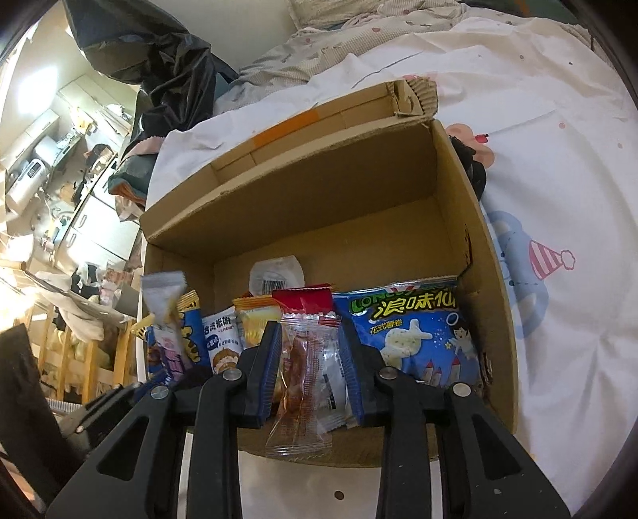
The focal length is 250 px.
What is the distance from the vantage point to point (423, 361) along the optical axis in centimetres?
11.9

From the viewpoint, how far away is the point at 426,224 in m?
0.199

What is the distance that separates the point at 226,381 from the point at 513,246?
0.782ft

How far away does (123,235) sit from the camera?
207.3 centimetres

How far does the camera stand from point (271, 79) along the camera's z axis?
2.148ft

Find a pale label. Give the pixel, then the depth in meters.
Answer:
[275, 278], 0.246 meters

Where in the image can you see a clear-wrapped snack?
(305, 383)

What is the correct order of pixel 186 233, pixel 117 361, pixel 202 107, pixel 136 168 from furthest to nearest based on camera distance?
pixel 117 361, pixel 202 107, pixel 136 168, pixel 186 233

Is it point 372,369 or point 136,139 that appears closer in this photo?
point 372,369

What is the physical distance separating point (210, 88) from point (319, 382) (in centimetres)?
77.5

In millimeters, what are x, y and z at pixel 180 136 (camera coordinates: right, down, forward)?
(-309, -311, 474)

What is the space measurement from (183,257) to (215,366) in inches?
5.42

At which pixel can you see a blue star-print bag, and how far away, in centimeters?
[411, 339], 12.5 centimeters

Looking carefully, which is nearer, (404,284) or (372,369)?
(372,369)

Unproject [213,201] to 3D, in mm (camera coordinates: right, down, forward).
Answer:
(-75, -50, 177)

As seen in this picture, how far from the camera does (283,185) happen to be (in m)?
0.172

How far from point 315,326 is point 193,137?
0.551m

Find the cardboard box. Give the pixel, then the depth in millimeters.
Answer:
(459, 192), 116 millimeters

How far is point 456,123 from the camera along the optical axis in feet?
0.815

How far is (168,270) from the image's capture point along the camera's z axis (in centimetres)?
23.8

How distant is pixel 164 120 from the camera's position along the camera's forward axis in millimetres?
508
